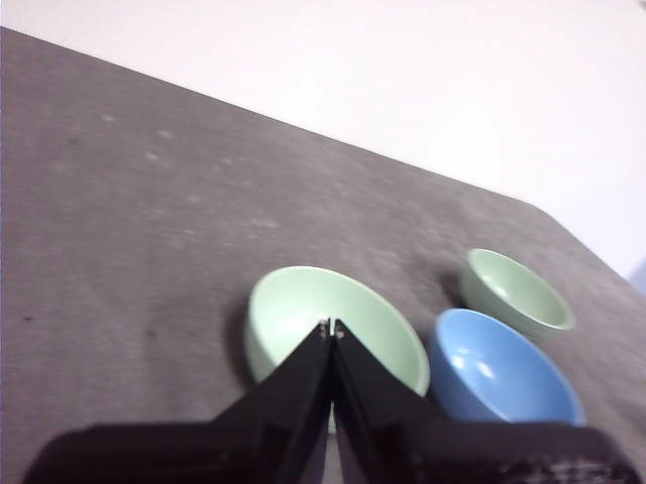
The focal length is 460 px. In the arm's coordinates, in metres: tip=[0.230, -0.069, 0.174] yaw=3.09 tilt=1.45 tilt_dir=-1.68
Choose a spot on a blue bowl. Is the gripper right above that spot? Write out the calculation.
Blue bowl: pixel (500, 368)
Spot straight below the gripper: below the picture
Error right in the picture ≈ 0.248 m
Error up in the picture ≈ 0.228 m
Picture right, in the arm's axes = (cos(yaw), sin(yaw)) = (cos(3.09), sin(3.09)) = (-0.999, 0.052)
Picture up, in the arm's axes = (-sin(yaw), cos(yaw)) = (-0.052, -0.999)
Move = error right × picture right + error up × picture up = 0.248 × (-0.999, 0.052) + 0.228 × (-0.052, -0.999) = (-0.260, -0.215) m
New position = tip + move = (0.230, -0.069) + (-0.260, -0.215) = (-0.030, -0.284) m
Distance to move = √((-0.260)² + (-0.215)²) = 0.337 m
Lined up (within 0.02 m)? 0.337 ≥ 0.02, so no
